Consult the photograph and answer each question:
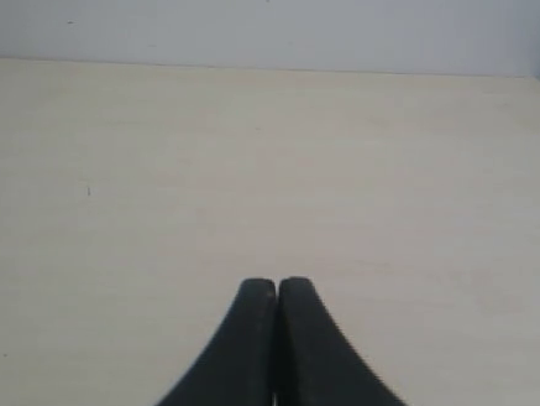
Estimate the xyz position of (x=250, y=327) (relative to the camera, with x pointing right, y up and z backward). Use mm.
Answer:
(-3, -19, -96)

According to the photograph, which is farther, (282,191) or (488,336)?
(282,191)

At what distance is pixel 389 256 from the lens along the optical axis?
40.1 centimetres

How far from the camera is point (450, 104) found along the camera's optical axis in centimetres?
60.0

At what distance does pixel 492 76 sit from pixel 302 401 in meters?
0.650

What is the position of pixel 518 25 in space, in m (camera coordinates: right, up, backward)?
(0.258, 0.184, -0.622)

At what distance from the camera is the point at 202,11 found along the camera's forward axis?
0.585m

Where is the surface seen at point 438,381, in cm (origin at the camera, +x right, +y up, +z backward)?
(8.6, -9.1, -32.4)

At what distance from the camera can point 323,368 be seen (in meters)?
0.086

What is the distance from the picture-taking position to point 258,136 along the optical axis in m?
0.516

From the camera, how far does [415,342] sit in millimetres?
344

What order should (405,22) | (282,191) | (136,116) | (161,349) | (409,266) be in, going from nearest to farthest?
(161,349)
(409,266)
(282,191)
(136,116)
(405,22)

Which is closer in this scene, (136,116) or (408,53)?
(136,116)

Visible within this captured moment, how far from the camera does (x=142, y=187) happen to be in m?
0.443

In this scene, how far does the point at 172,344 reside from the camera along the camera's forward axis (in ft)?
1.080

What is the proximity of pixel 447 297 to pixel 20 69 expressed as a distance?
445 millimetres

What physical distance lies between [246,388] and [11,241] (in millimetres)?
342

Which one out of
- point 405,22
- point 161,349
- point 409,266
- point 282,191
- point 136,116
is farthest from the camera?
point 405,22

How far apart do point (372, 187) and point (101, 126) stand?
0.752 feet

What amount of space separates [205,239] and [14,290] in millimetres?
116

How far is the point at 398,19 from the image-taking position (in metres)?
0.607

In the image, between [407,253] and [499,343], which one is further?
[407,253]

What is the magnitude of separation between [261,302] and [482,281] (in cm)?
31.6
